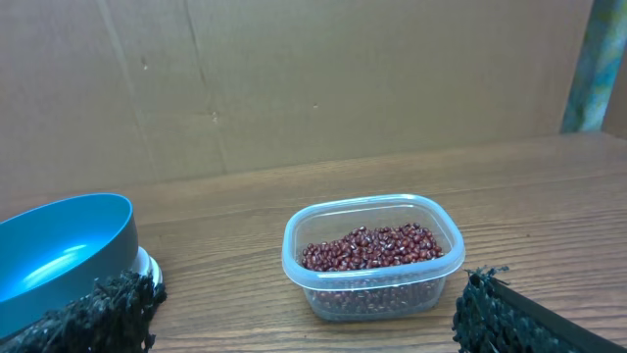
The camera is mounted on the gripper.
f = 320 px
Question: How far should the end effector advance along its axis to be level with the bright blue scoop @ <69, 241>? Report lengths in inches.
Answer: That'd be 9.2 in.

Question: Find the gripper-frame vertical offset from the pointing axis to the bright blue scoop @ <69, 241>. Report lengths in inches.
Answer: Go 6.1 in down.

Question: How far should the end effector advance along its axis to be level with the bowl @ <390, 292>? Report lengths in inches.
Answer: That'd be 5.0 in.

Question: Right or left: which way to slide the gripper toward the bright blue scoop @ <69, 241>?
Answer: Left, no doubt.

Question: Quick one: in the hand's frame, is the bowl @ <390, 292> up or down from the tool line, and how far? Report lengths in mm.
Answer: The gripper should go 128 mm down.

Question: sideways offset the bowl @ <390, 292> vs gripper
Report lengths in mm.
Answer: Approximately 65 mm to the right.

